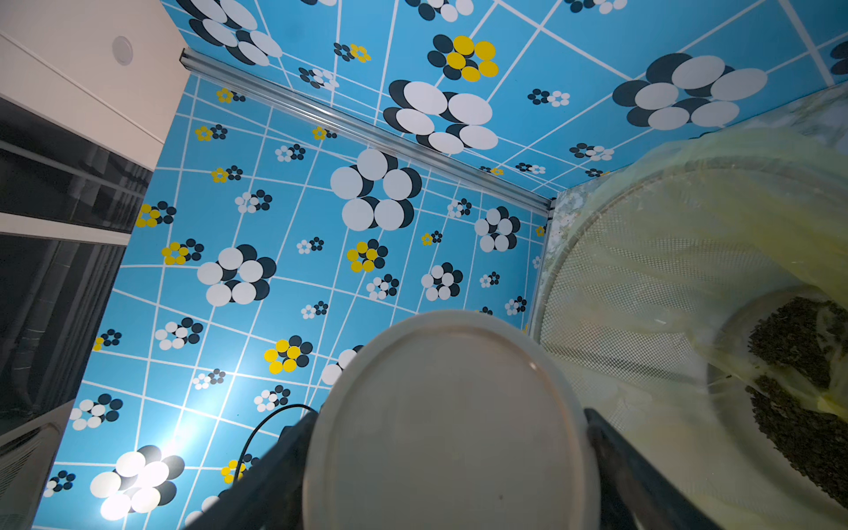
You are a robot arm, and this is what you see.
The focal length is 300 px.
In the tool frame, the up-or-down offset from the tool line to the round beige lid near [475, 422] is 1.0 cm up.
To be in line with the round beige lid, the fingertips should slide 1.0 cm right.
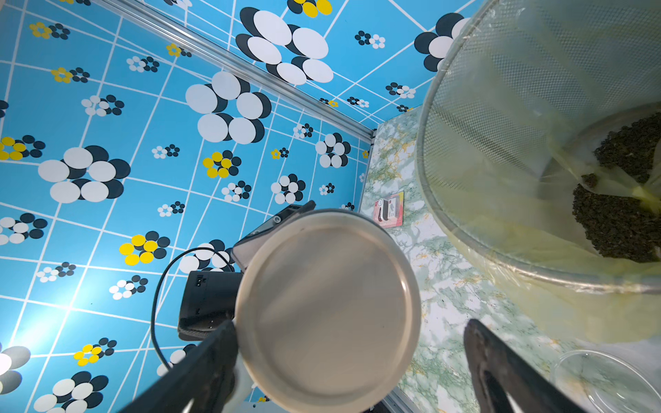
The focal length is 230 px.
In the tool frame, the up-or-down offset from the tool line to the beige lid is 0.6 cm up.
To be in line with the beige lid, the fingertips should slide 0.7 cm left.
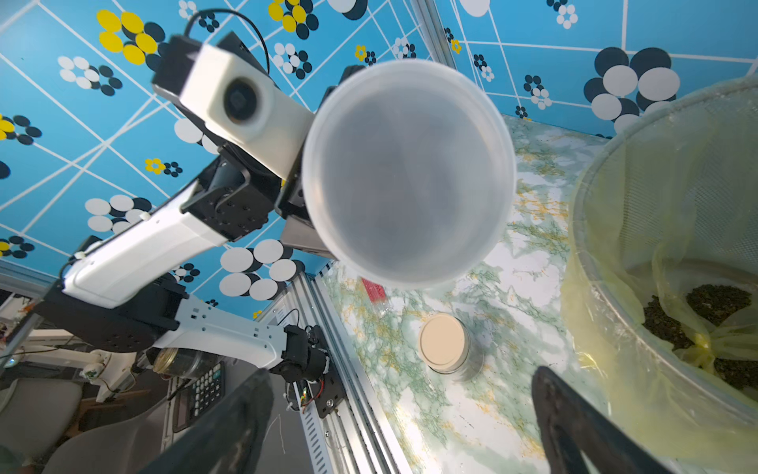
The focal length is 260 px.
To be in line with the lid near [443, 341], the fingertips should slide 7.4 cm right.
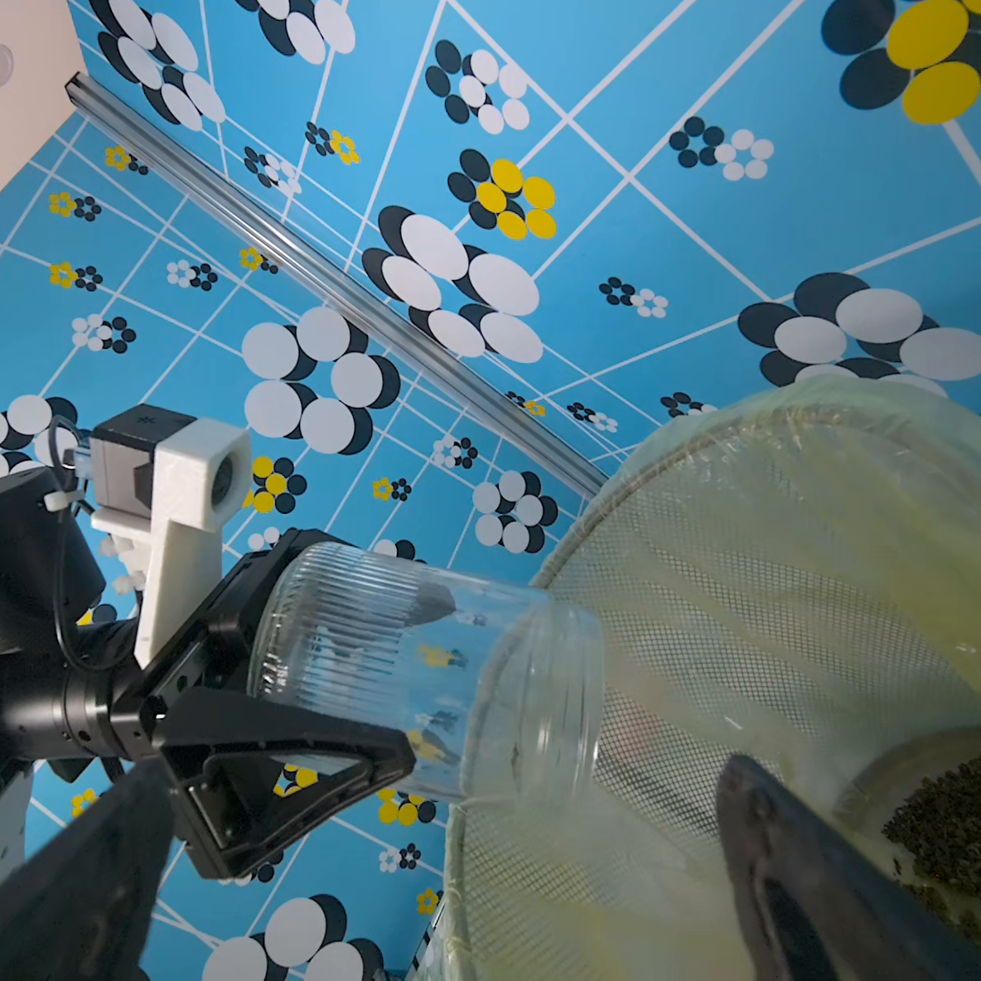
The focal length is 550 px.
To be in line with the dark crumb near [955, 823], the fingertips should slide 31.3 cm right.
